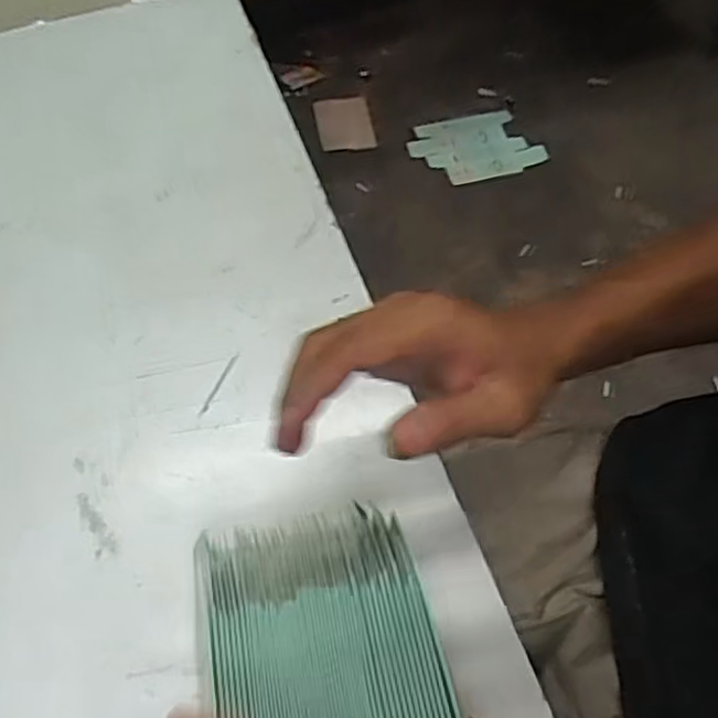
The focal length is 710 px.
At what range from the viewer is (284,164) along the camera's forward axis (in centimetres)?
62.4

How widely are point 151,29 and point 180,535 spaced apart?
0.528 metres

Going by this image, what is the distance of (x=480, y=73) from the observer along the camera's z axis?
5.622 ft

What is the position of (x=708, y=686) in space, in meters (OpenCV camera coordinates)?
(0.206, 0.193, 0.408)

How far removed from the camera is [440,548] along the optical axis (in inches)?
17.45

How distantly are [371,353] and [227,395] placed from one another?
0.222 meters

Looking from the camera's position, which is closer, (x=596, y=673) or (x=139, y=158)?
(x=596, y=673)

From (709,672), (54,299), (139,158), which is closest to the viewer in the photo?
(709,672)

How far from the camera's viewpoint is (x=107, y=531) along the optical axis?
0.446 meters

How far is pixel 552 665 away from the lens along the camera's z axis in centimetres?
45.0

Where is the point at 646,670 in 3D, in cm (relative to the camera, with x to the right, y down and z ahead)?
(17.5, 19.0, 42.1)

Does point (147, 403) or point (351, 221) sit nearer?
point (147, 403)

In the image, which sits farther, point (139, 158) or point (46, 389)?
point (139, 158)

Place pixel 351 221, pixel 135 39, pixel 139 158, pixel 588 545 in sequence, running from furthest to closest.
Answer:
pixel 351 221 → pixel 135 39 → pixel 139 158 → pixel 588 545

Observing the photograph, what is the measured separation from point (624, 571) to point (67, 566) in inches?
14.18

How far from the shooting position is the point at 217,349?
1.712 ft

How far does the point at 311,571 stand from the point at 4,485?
0.818ft

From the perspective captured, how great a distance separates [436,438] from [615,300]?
0.141 meters

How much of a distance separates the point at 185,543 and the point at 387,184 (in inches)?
48.08

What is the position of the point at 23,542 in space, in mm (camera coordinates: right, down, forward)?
(-219, 119, 441)

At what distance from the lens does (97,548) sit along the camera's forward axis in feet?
1.445

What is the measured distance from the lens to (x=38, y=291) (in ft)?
1.768

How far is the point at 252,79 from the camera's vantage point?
27.30 inches
